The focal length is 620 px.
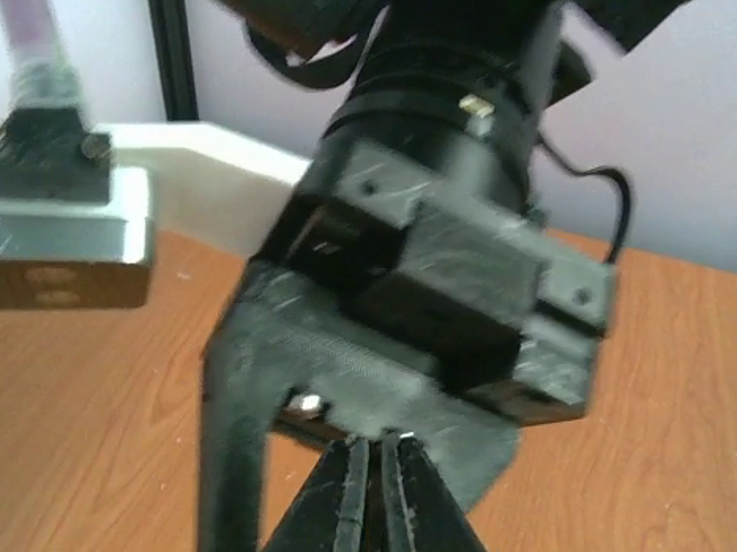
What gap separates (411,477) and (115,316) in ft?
1.620

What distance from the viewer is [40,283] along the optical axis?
0.126 m

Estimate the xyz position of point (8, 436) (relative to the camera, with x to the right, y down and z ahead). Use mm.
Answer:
(-254, 113, 434)

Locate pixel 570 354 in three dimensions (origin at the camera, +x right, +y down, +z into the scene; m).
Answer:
(0.037, 0.014, 0.114)

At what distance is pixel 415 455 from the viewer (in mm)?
85

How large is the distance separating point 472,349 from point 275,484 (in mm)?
336

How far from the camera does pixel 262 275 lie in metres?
0.121

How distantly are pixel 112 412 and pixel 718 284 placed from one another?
560mm

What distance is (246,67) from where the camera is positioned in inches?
27.73

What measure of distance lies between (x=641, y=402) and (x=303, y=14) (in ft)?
1.452

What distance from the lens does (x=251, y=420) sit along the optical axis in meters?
0.115

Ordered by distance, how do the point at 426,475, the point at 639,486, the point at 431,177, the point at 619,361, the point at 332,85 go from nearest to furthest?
the point at 426,475 → the point at 431,177 → the point at 332,85 → the point at 639,486 → the point at 619,361

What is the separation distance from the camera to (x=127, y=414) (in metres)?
0.453

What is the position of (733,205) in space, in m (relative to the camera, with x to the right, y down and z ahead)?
(0.371, -0.071, 0.624)

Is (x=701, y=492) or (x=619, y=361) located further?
(x=619, y=361)

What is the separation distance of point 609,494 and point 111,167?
0.419 m

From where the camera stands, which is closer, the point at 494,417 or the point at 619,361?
the point at 494,417

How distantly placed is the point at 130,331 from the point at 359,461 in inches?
18.41

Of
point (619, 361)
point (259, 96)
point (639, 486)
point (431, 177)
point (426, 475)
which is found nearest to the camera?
point (426, 475)

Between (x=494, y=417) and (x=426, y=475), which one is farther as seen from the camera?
(x=494, y=417)

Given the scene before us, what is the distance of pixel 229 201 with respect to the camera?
138mm

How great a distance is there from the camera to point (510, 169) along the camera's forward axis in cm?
14.9

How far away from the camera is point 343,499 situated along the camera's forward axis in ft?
0.247
